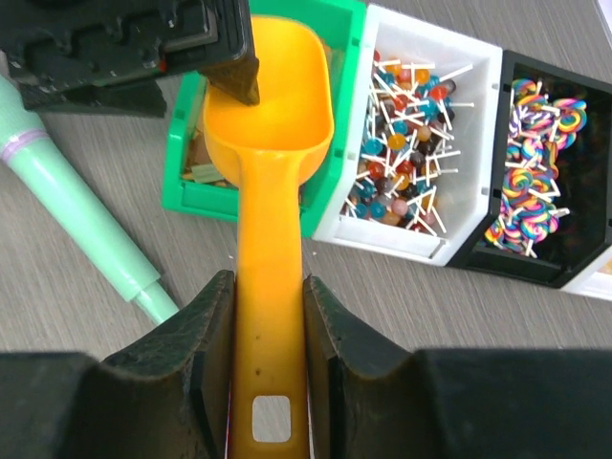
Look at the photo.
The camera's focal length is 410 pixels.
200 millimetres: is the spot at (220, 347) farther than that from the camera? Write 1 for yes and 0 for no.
0
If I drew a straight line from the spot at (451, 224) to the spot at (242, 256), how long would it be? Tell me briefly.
257 millimetres or so.
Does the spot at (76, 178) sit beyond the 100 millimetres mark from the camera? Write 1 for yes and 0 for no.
1
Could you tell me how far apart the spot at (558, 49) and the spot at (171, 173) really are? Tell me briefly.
Looks like 443 millimetres.
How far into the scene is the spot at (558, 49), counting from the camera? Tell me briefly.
Looks like 471 millimetres.
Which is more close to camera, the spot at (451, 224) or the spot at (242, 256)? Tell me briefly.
the spot at (242, 256)
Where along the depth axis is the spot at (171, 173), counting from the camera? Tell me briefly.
Roughly 286 millimetres from the viewpoint.
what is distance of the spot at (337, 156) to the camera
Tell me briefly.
About 297 millimetres from the camera.
